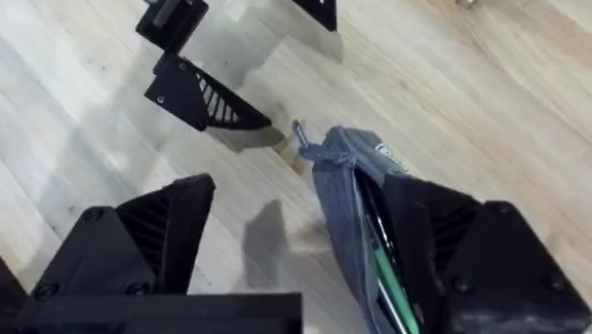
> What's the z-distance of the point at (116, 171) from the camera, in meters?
Approximately 0.407 meters
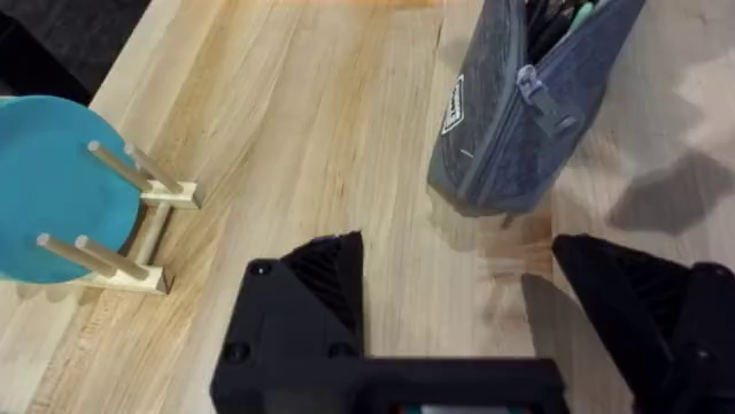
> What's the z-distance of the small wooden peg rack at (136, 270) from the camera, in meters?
Approximately 0.269 meters
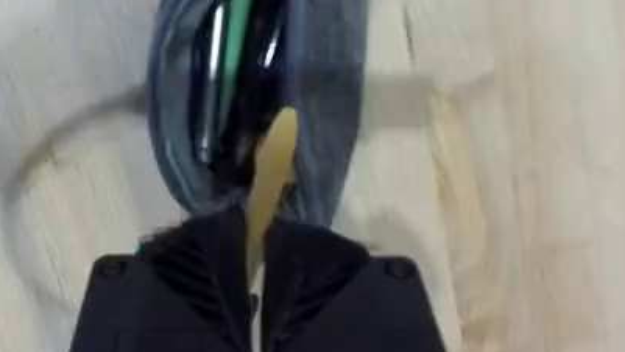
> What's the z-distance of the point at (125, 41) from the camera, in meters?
Approximately 0.302 meters
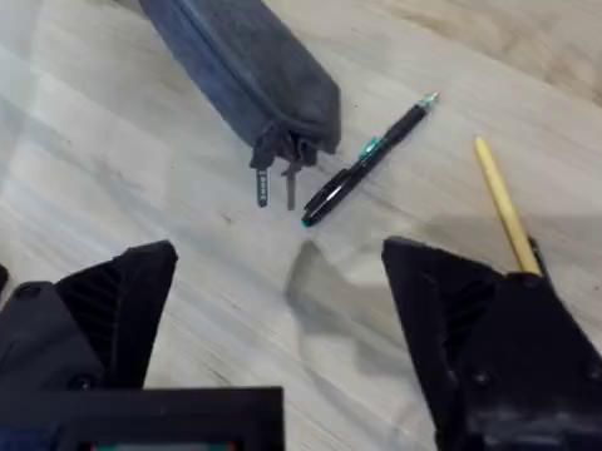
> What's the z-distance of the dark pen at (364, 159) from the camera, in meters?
Approximately 0.362 meters
